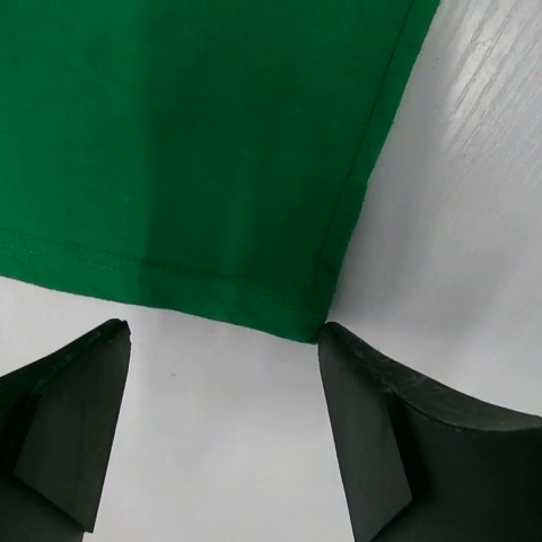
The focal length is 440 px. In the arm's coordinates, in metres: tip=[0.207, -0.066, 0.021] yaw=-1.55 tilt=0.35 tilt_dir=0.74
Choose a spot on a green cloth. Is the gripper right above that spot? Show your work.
Green cloth: at (155, 153)
Going straight down, the gripper lands at: (231, 304)
Error right in the picture: about -0.021 m
Error up in the picture: about 0.054 m
Picture right, in the arm's axes = (cos(yaw), sin(yaw)) = (cos(-1.55), sin(-1.55)) = (0.021, -1.000)
Picture up, in the arm's axes = (-sin(yaw), cos(yaw)) = (1.000, 0.021)
Move = error right * picture right + error up * picture up = -0.021 * (0.021, -1.000) + 0.054 * (1.000, 0.021) = (0.054, 0.022) m
Target = tip + move = (0.207, -0.066) + (0.054, 0.022) = (0.261, -0.044) m
Length of the move = sqrt(0.054^2 + 0.022^2) = 0.058 m
Lined up (within 0.02 m)? 0.058 >= 0.02, so no
